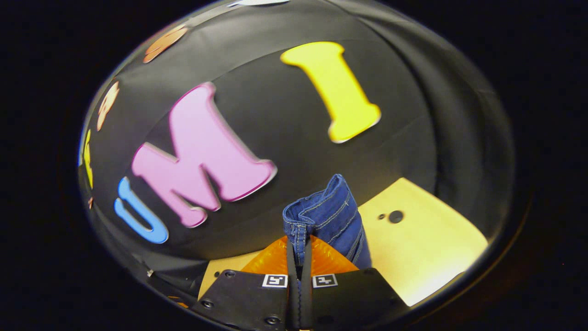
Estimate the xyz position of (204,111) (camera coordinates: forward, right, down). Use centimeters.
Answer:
(24.9, -19.4, -13.9)

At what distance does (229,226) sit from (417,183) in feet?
2.472

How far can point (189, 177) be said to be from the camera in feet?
1.008

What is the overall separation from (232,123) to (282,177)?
18.1 cm

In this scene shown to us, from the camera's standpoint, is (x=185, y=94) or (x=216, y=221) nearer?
(x=185, y=94)

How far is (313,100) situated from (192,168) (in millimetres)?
338

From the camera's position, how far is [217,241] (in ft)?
1.368

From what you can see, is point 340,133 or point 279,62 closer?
point 279,62

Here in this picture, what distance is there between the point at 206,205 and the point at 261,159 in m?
0.225

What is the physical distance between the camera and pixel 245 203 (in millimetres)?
368

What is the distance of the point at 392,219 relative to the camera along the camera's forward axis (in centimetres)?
42.0

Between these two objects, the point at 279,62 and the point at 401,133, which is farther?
the point at 401,133

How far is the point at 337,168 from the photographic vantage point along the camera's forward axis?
0.371m

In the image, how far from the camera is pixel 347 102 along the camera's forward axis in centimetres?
29.2

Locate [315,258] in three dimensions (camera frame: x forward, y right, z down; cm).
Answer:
(8.2, 1.4, 6.9)

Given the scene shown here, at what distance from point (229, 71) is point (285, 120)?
18.3cm

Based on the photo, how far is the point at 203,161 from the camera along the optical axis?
0.297 metres

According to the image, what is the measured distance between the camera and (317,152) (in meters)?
0.345

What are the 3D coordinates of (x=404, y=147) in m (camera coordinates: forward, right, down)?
(0.385, 0.362, -0.080)

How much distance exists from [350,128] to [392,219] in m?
0.399

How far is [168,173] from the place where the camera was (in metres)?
0.287
